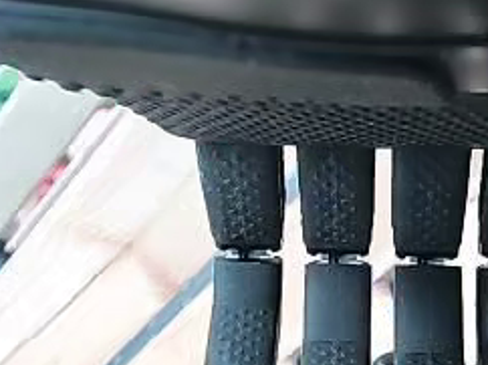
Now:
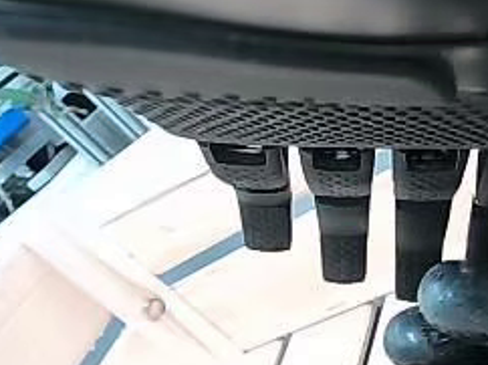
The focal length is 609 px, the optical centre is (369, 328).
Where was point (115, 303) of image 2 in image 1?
out of view
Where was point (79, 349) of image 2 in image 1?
out of view
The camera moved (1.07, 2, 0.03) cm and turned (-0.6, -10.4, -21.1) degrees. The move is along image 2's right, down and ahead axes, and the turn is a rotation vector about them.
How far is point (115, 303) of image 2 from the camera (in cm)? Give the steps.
In image 1: out of view, so can't triangulate
Depth by eye ≈ 35.0 cm
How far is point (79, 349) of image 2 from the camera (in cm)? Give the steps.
In image 1: out of view, so can't triangulate
Depth by eye ≈ 33.1 cm
